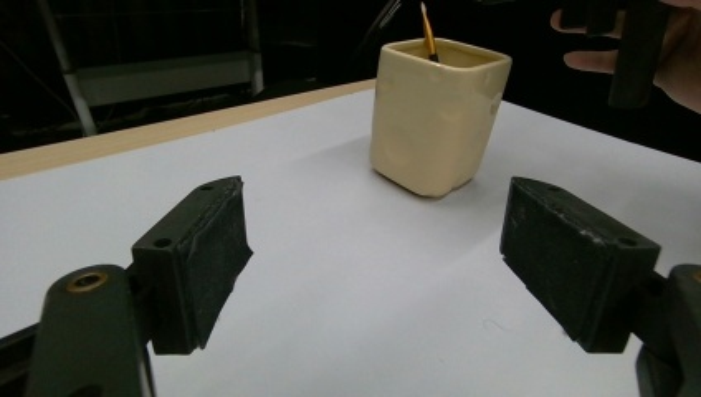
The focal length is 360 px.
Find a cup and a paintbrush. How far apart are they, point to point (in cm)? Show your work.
Cup: at (437, 98), depth ~ 24.9 cm
Paintbrush: at (429, 40), depth ~ 30.6 cm
Difference in the image plane ~ 6.6 cm
Depth difference = 30.6 - 24.9 = 5.7 cm
Distance = sqrt(difference in the image plane**2 + depth difference**2) = sqrt(6.6**2 + 5.7**2) = 8.7 cm
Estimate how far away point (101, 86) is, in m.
1.355
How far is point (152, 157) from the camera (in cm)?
33.2
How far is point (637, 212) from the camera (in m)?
0.309
